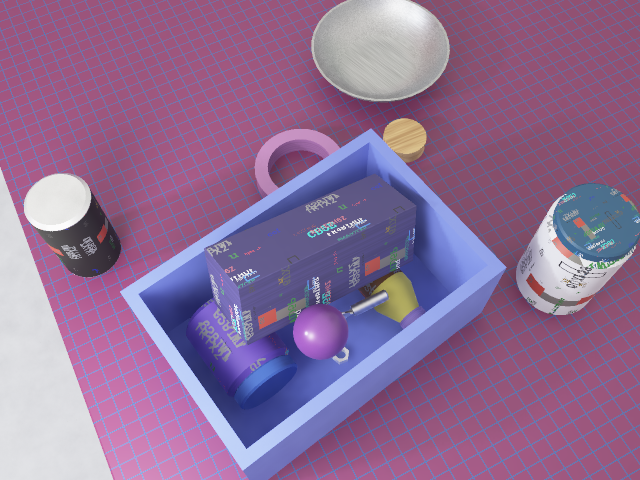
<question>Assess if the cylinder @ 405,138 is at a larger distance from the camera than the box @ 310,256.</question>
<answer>yes</answer>
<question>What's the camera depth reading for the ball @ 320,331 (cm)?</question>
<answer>62.7 centimetres</answer>
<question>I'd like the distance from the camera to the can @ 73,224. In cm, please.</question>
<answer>68.1 centimetres</answer>
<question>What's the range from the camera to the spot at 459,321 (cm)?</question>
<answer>71.4 centimetres</answer>
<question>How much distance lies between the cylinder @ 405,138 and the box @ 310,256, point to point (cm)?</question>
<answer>27.8 centimetres</answer>
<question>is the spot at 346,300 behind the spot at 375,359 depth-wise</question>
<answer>yes</answer>
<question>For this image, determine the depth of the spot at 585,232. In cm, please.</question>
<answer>64.0 centimetres</answer>
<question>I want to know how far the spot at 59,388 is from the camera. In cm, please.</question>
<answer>159.0 centimetres</answer>
